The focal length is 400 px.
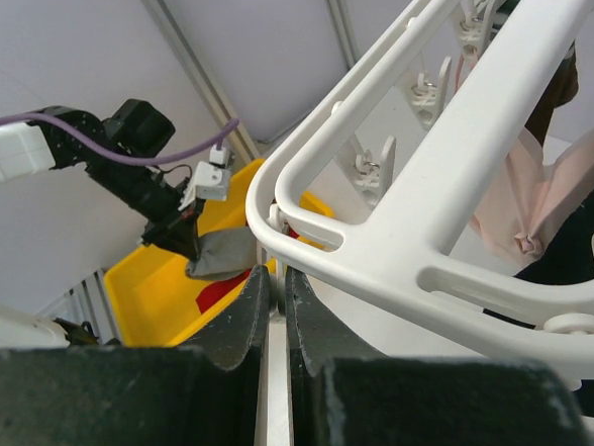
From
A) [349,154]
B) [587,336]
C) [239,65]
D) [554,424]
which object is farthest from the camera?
[239,65]

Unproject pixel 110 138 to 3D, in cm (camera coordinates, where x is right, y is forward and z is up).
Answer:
(-22.3, 46.7, 10.2)

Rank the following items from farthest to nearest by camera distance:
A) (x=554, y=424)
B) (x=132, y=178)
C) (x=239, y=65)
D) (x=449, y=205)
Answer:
(x=239, y=65), (x=132, y=178), (x=449, y=205), (x=554, y=424)

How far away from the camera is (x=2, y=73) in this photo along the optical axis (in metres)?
0.583

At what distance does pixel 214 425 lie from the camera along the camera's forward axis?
1.63 inches

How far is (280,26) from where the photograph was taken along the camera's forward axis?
79.5cm

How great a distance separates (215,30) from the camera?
72.7 centimetres

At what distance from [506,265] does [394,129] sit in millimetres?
362

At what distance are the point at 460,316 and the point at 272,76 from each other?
81.8 cm

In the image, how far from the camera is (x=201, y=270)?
0.619 m

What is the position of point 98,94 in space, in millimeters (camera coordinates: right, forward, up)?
(-342, 669, 221)

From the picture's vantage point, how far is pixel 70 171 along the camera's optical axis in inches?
27.84

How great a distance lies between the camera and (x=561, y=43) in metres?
0.157

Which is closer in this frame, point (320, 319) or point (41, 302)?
point (320, 319)

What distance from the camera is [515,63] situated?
15.3cm

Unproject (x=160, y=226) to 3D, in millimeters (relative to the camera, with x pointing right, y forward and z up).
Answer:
(-186, 534, -4)

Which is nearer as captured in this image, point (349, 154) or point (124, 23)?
point (349, 154)

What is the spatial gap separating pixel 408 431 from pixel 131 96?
0.776 meters

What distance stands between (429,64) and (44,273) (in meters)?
0.861

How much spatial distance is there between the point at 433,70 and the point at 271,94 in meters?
0.336

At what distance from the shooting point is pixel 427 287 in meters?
0.114

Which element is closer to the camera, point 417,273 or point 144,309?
point 417,273

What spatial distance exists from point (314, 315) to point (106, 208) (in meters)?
0.786
